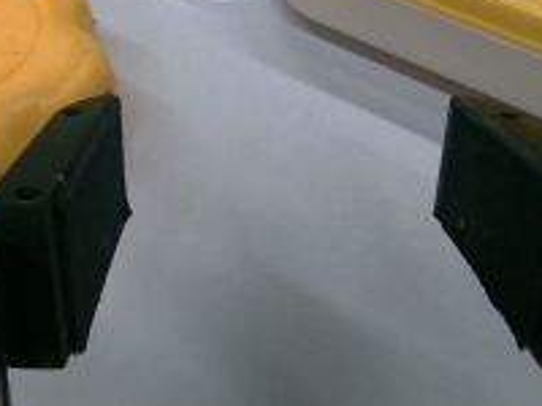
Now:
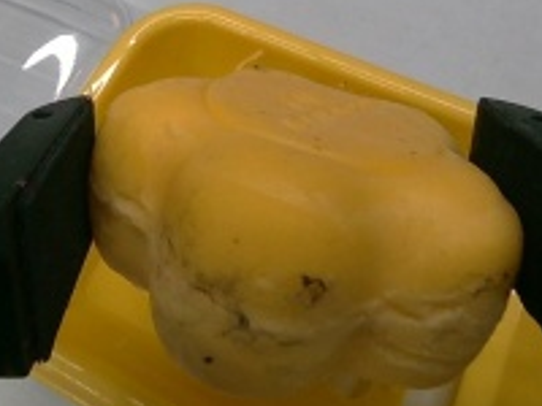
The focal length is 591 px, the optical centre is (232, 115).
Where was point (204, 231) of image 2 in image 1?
moved
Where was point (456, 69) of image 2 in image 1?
out of view
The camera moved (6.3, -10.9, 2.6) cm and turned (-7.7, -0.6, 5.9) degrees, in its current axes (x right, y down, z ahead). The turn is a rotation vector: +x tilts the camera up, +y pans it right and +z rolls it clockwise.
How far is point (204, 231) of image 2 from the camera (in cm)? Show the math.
In image 1: it moved, so can't triangulate
Depth ≈ 6.9 cm
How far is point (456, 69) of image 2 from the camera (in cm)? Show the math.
In image 1: out of view, so can't triangulate
Depth ≈ 17.8 cm
